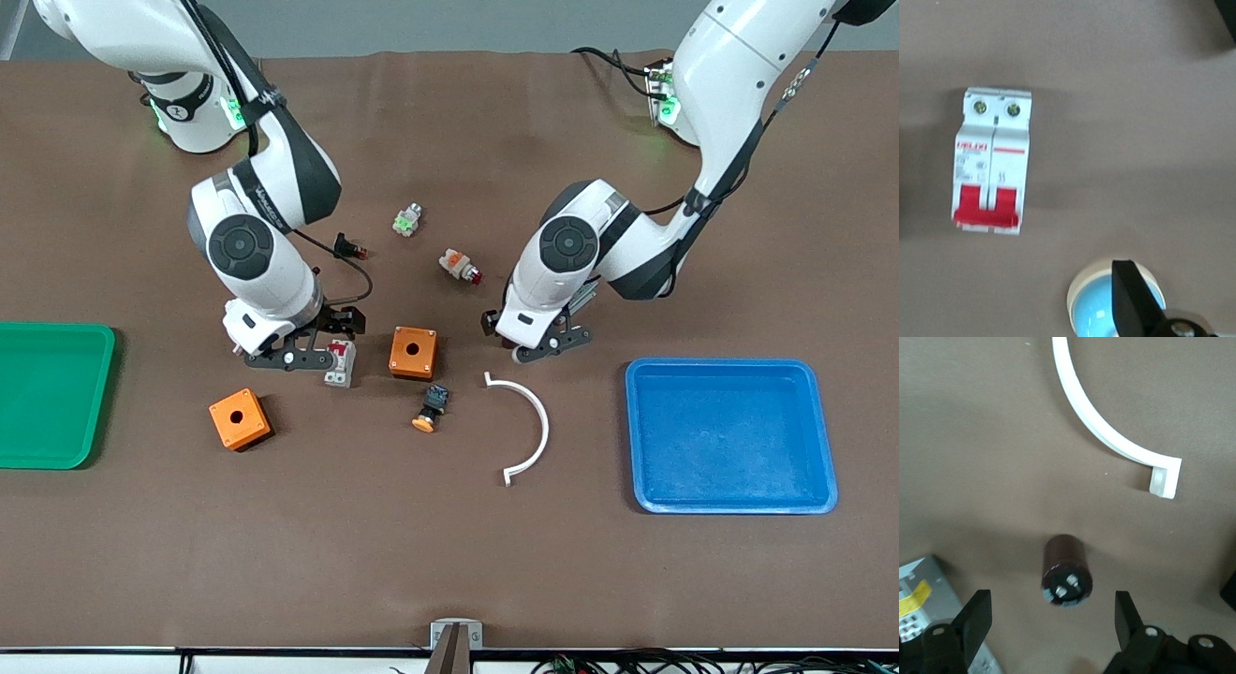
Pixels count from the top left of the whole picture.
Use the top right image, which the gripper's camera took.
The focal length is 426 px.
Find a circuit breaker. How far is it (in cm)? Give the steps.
Location: (989, 161)
Edges: (954, 158), (1028, 163)
Apparent size = sqrt((1028 - 954)^2 + (163 - 158)^2) = 74 px
Physical size: about 3.6 cm
Distance from the camera = focal length * physical size / apparent size = 426 * 3.6 / 74 = 20.7 cm
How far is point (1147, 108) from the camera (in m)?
0.264
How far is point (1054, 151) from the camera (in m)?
0.272
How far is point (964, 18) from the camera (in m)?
0.256
